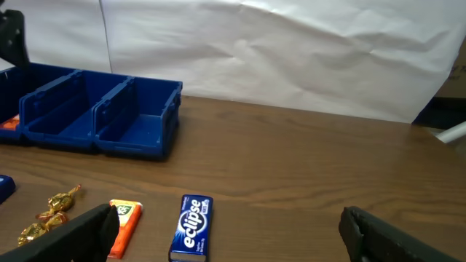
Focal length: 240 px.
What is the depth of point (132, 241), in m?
0.260
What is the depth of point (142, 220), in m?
0.285
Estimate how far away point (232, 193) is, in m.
0.341
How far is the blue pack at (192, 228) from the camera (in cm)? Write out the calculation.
Physical size ≈ 3.5 cm
Edge pixels: (177, 227), (209, 231)
Size in the image = √((209 - 177)² + (231 - 227)²) = 32 px
Distance = focal length × physical size / size in the image = 240 × 3.5 / 32 = 26.2 cm
